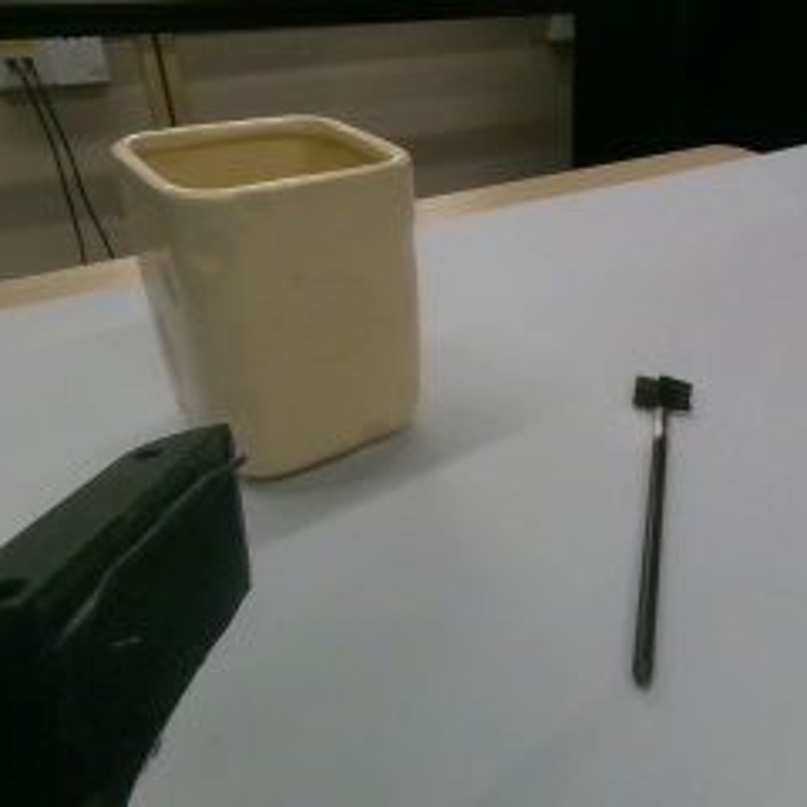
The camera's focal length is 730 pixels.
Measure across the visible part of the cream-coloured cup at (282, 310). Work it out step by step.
Physical size ≈ 13.0 cm
Edge pixels: (258, 124), (303, 464)
Apparent size = √((303 - 258)² + (464 - 124)²) = 343 px
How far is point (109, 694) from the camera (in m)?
0.064
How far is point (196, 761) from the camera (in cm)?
18.2
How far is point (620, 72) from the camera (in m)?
1.437
